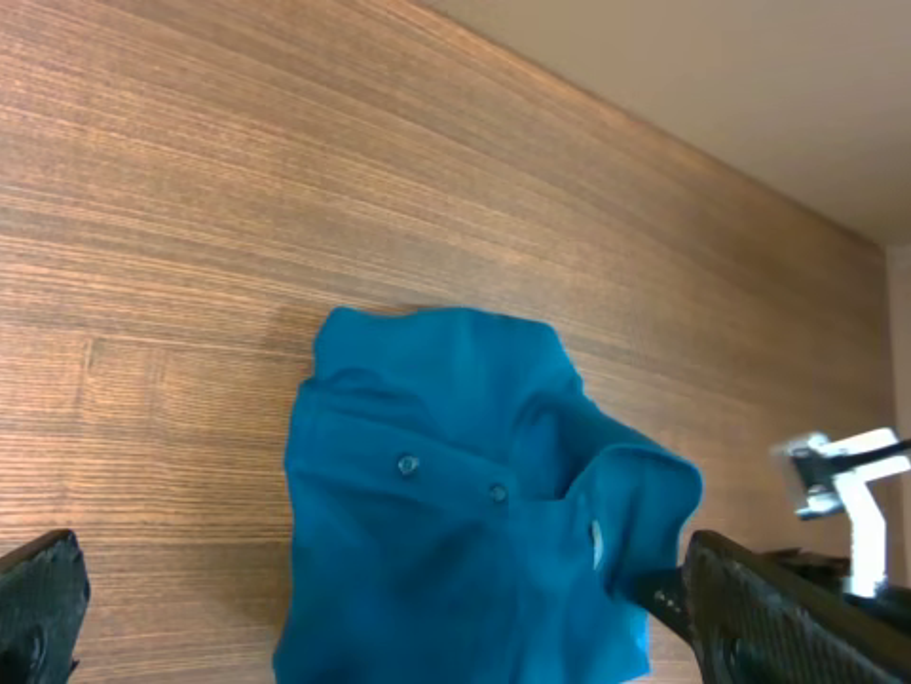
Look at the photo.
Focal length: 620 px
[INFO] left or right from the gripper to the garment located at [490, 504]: right
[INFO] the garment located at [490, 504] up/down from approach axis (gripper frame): down 181 millimeters
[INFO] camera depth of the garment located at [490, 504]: 375 millimeters
